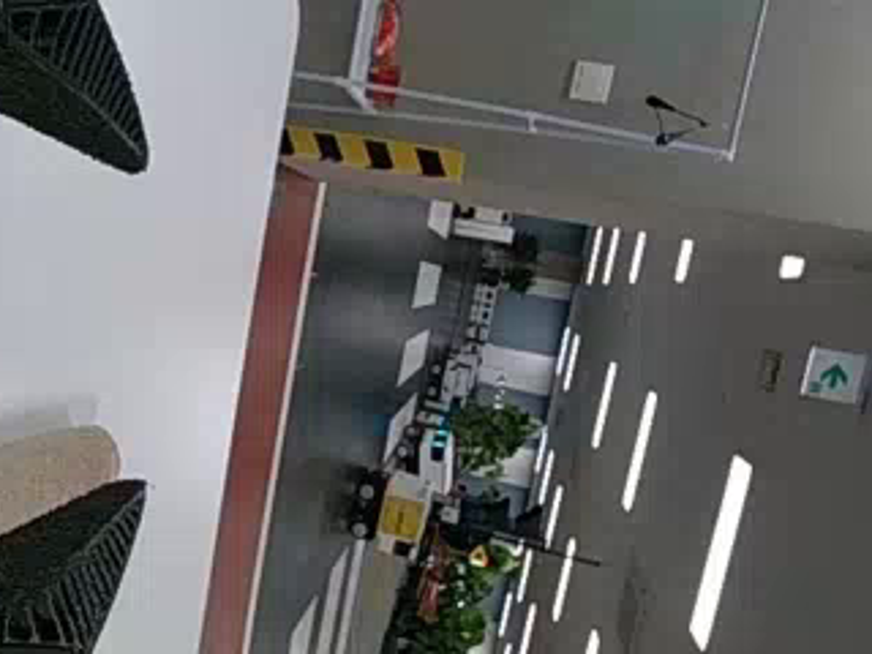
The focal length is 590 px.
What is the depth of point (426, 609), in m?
10.515
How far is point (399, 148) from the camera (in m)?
2.072
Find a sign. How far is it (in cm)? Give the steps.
Pixel: (835, 369)
Endpoints: (830, 398), (840, 353)
Span in pixels = √((840 - 830)² + (398 - 353)²) = 46 px
Physical span ≈ 20.8 cm
Distance = focal length × physical span / span in pixels = 590 × 20.8 / 46 = 266.8 cm
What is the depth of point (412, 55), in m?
2.040
